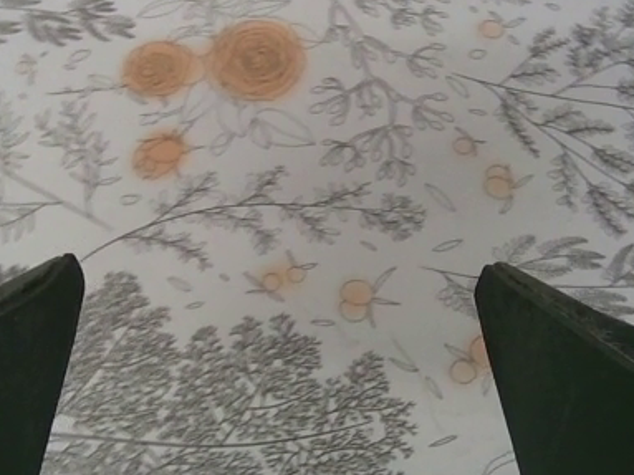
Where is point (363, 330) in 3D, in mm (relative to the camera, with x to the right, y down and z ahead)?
(16, 32, 229)

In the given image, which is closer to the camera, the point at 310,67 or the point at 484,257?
the point at 484,257

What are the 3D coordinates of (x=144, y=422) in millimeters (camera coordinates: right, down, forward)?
(-58, 62, 220)

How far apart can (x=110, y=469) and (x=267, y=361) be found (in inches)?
2.45

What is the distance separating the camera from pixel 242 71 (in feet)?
0.85

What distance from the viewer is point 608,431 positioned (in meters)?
0.09

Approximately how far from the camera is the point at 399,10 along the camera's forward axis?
267 millimetres

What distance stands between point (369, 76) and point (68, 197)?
0.13 meters

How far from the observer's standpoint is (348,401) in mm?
222

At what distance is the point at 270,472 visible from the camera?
216 mm

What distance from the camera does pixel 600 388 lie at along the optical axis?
3.78 inches

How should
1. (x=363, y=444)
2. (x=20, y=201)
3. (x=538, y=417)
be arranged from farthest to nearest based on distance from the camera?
(x=20, y=201), (x=363, y=444), (x=538, y=417)

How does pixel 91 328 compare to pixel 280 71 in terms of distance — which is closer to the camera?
pixel 91 328

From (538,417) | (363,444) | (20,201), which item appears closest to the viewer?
(538,417)

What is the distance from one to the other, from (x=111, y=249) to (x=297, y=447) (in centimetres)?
9.7

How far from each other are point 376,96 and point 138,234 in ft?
0.35

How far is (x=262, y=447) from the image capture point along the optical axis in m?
0.22

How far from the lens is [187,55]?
0.860ft

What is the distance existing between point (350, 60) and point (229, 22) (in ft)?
0.18

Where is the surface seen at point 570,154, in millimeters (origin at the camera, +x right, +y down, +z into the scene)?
(95, -31, 247)

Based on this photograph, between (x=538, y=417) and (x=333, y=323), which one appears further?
(x=333, y=323)

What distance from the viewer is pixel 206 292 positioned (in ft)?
0.77

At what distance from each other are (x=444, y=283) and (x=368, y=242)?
0.03m
